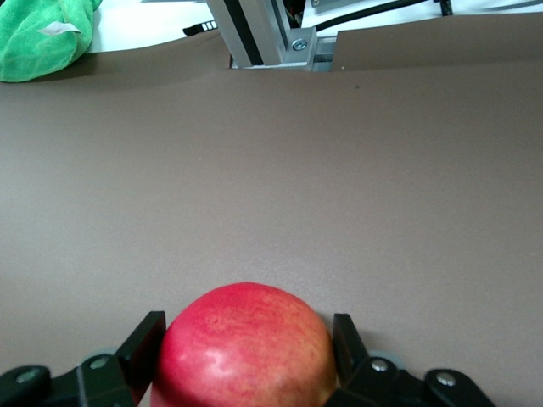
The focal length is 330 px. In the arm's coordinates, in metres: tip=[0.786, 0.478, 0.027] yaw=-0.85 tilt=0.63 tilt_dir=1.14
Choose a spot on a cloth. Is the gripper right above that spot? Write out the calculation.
Cloth: pixel (36, 48)
Where the gripper would land: (252, 324)
Gap right in the picture ~ -0.285 m
Gap up in the picture ~ 0.324 m
Picture right, in the arm's axes = (cos(yaw), sin(yaw)) = (cos(-0.85), sin(-0.85)) = (0.660, -0.751)
Picture up, in the arm's axes = (-sin(yaw), cos(yaw)) = (0.751, 0.660)
Move = gap right * picture right + gap up * picture up = -0.285 * (0.660, -0.751) + 0.324 * (0.751, 0.660) = (0.055, 0.428) m
Goal = tip + move = (0.786, 0.478) + (0.055, 0.428) = (0.841, 0.906) m
Distance to move = sqrt(0.055**2 + 0.428**2) = 0.432 m
Lined up (within 0.02 m)? 0.432 >= 0.02, so no
